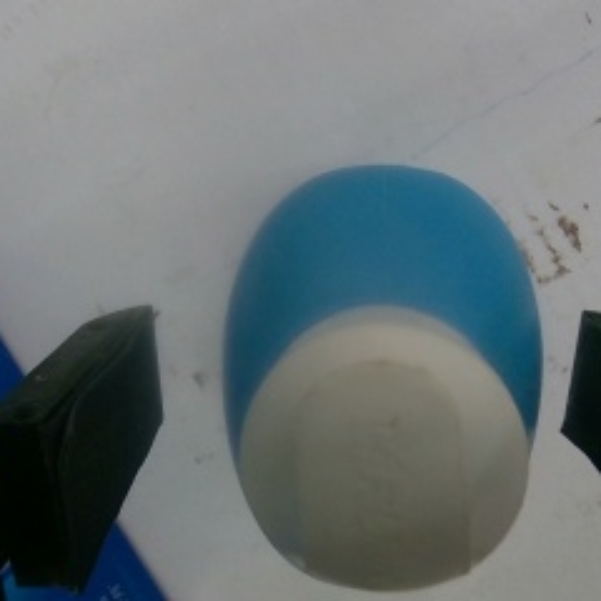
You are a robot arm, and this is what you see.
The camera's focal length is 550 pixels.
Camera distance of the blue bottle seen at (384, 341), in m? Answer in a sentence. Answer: The z-distance from the camera to the blue bottle seen at (384, 341) is 0.058 meters.
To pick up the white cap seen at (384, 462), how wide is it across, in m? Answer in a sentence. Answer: The true width of the white cap seen at (384, 462) is 0.031 meters.
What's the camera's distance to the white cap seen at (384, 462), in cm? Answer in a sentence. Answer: From where the picture was taken, the white cap seen at (384, 462) is about 5.7 centimeters away.
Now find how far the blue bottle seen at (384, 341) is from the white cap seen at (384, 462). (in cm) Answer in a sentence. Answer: Between the white cap seen at (384, 462) and the blue bottle seen at (384, 341), the distance is 1.3 centimeters.
